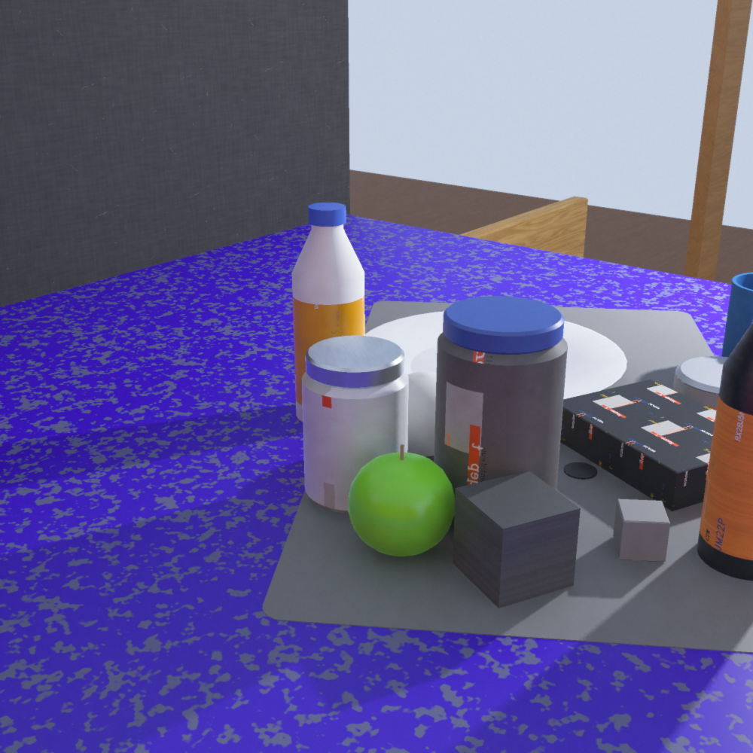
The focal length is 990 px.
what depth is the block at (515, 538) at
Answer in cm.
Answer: Depth: 58 cm.
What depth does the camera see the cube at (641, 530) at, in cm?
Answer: 63 cm, roughly.
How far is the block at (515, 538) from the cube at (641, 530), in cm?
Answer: About 10 cm.
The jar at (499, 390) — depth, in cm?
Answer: I'd estimate 62 cm.
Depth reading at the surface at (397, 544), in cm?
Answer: Roughly 62 cm from the viewpoint.
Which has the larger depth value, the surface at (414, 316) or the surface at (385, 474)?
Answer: It's the surface at (414, 316).
